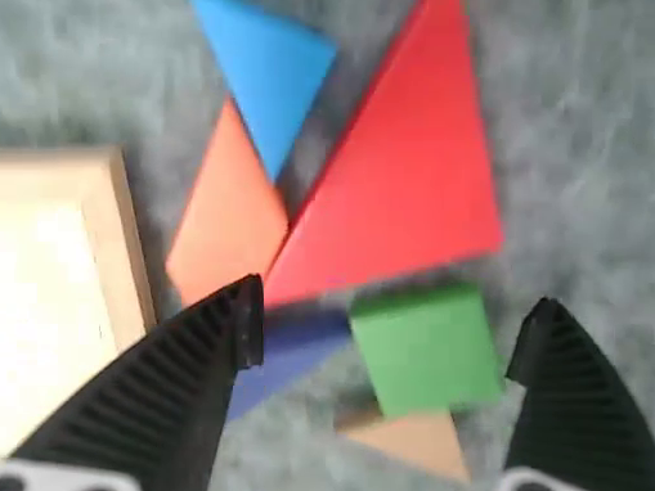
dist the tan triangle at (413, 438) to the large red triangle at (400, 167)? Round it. ~9 cm
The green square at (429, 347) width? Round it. ~4 cm
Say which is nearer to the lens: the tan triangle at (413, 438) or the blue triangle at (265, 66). the blue triangle
